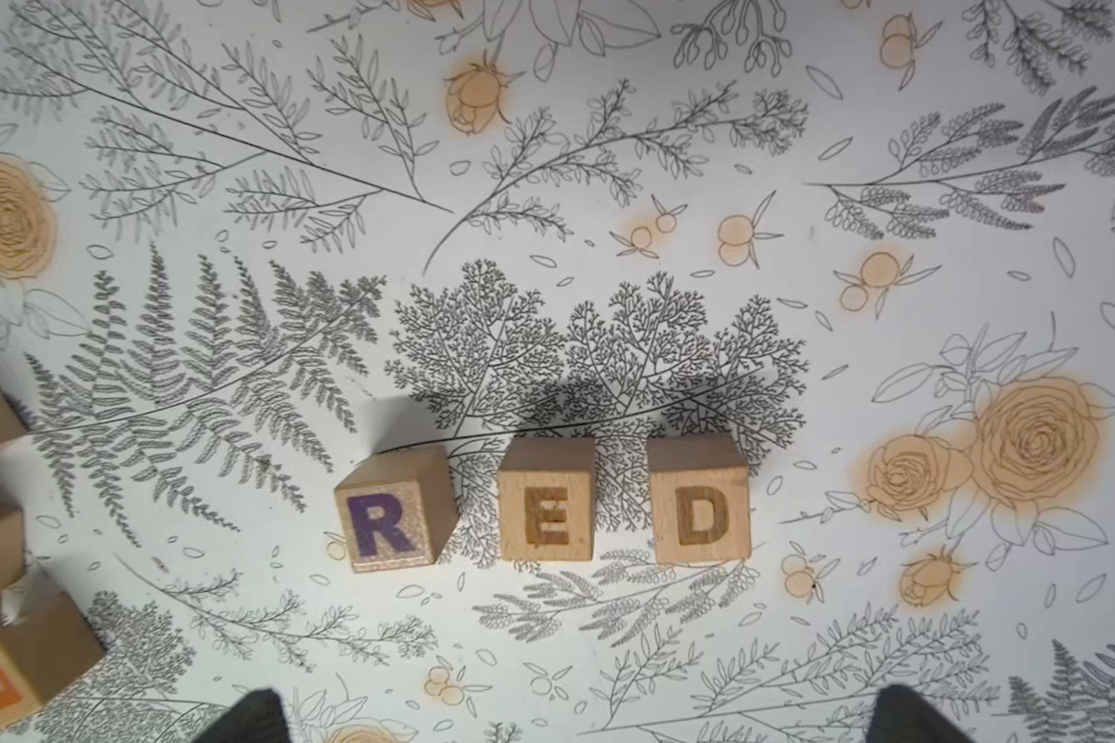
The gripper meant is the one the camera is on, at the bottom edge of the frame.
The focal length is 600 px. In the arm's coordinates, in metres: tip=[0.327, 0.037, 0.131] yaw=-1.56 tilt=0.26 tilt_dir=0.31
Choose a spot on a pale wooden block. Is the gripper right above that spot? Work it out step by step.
Pale wooden block: at (547, 467)
Going straight down, the gripper lands at: (597, 484)
Gap right in the image ≈ -0.016 m
Gap up in the image ≈ 0.005 m
Image right, in the arm's axes = (cos(yaw), sin(yaw)) = (cos(-1.56), sin(-1.56)) = (0.011, -1.000)
Image up, in the arm's axes = (-sin(yaw), cos(yaw)) = (1.000, 0.011)
Move = gap right × image right + gap up × image up = -0.016 × (0.011, -1.000) + 0.005 × (1.000, 0.011) = (0.005, 0.016) m
Goal = tip + move = (0.327, 0.037) + (0.005, 0.016) = (0.332, 0.053) m
Length of the move = √(0.005² + 0.016²) = 0.017 m
Lined up (within 0.02 m)? 0.017 < 0.02, so yes
